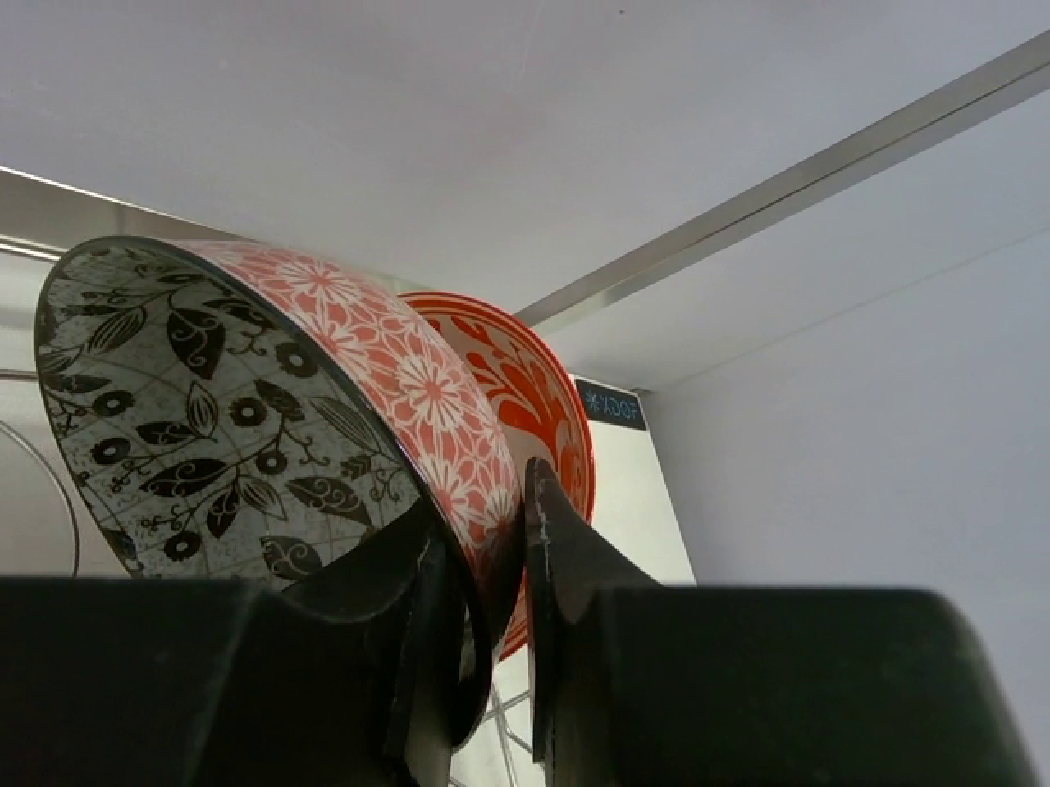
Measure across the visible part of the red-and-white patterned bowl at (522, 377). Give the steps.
Physical span ≈ 7.4 cm
Edges: (459, 296), (593, 499)
Span in pixels = sqrt((593 - 459)^2 + (499 - 296)^2) = 243 px
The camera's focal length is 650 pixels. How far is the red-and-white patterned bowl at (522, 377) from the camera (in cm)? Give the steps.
Depth = focal length * physical span / span in pixels = 650 * 7.4 / 243 = 19.8 cm
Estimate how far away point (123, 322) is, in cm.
13.9
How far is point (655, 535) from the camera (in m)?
0.519
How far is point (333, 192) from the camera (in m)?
0.275
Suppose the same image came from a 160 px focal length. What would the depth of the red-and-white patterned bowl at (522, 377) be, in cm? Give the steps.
Depth = focal length * physical span / span in pixels = 160 * 7.4 / 243 = 4.9 cm
